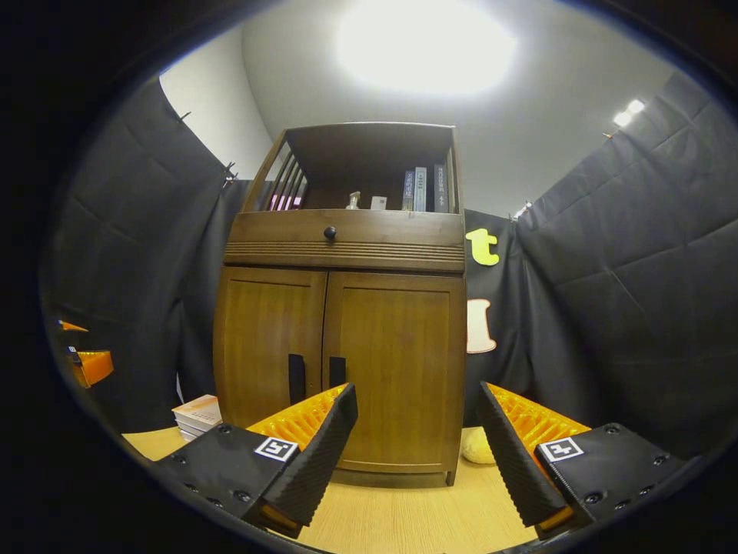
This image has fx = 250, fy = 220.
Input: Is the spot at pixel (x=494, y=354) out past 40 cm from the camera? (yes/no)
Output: yes
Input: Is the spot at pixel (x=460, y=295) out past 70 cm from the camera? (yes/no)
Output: no
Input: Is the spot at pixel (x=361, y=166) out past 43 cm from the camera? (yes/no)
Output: yes
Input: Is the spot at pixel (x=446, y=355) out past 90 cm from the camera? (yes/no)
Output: no
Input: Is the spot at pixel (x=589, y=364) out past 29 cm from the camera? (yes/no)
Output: yes
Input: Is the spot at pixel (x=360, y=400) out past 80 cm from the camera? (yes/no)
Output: no
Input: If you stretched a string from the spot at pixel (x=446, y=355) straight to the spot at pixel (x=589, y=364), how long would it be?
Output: Looks like 72.2 cm.
